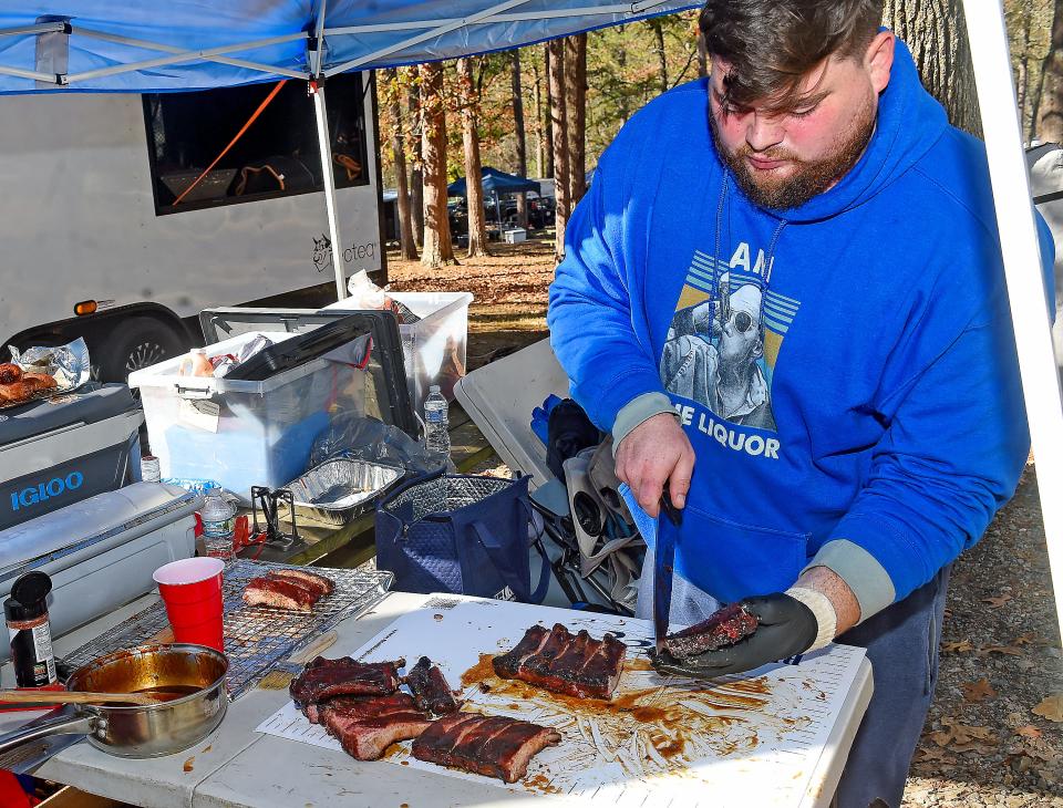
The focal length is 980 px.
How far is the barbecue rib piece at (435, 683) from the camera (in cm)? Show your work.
Endpoints: (421, 656), (449, 714)
Real size ≈ 13.9 cm
Apparent size = √((449 − 421)² + (714 − 656)²) = 64 px
Depth = focal length × real size / apparent size = 980 × 13.9 / 64 = 212.8 cm
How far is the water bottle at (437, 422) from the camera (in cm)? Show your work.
Endpoints: (434, 384), (438, 453)
Real size ≈ 33.1 cm
Apparent size = √((438 − 434)² + (453 − 384)²) = 69 px
Depth = focal length × real size / apparent size = 980 × 33.1 / 69 = 470.1 cm
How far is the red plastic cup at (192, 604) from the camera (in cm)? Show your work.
Endpoints: (192, 557), (192, 644)
Real size ≈ 20.0 cm
Apparent size = 644 − 557 = 87 px
Depth = focal length × real size / apparent size = 980 × 20.0 / 87 = 225.3 cm
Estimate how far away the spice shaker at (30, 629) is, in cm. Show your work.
Endpoints: (27, 572), (33, 688)
Real size ≈ 25.0 cm
Apparent size = √((33 − 27)² + (688 − 572)²) = 116 px
Depth = focal length × real size / apparent size = 980 × 25.0 / 116 = 211.2 cm
